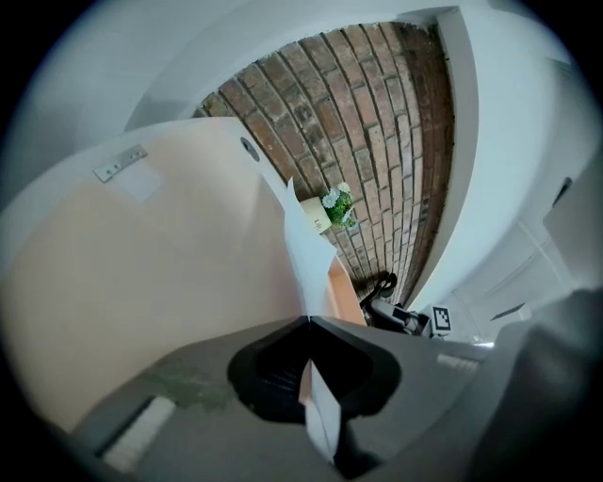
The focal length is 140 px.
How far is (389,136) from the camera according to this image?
355mm

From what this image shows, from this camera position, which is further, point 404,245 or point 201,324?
point 404,245

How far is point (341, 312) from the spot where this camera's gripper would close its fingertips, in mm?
321

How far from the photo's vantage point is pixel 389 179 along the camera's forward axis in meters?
0.470

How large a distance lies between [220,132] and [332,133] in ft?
0.989

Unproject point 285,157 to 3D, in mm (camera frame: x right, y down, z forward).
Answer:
(-55, -254, 380)

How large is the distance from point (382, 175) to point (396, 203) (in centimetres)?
17.3

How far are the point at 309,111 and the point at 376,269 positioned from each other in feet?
3.239

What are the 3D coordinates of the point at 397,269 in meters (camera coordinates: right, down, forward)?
(0.742, 0.210, 1.019)

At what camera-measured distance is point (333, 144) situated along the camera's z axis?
0.367 meters

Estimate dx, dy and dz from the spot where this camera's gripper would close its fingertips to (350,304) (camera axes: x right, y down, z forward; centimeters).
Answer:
(12.3, 12.3, 27.3)

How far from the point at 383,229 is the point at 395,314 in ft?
1.751

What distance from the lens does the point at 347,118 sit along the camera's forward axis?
1.028ft

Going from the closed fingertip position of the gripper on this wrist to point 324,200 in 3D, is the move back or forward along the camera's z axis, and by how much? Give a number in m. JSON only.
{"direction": "forward", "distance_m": 0.267}

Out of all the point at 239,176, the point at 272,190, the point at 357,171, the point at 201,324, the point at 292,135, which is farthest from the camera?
the point at 357,171

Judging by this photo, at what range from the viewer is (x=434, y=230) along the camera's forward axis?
2.387ft

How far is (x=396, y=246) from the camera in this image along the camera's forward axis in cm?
78.6

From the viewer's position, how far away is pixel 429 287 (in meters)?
1.168

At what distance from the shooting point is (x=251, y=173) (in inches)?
8.97

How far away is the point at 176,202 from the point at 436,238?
115.3 cm

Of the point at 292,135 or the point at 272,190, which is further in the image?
the point at 292,135

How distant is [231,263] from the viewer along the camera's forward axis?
108 millimetres

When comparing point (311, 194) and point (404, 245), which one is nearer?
point (311, 194)

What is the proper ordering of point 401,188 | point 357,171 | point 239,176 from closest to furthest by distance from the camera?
point 239,176 < point 357,171 < point 401,188

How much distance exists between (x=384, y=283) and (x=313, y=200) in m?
0.980

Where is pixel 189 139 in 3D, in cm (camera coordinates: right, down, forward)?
(-12.1, -11.0, 10.6)

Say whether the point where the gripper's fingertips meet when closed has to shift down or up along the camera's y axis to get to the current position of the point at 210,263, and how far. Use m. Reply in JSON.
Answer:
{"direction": "up", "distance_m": 0.040}
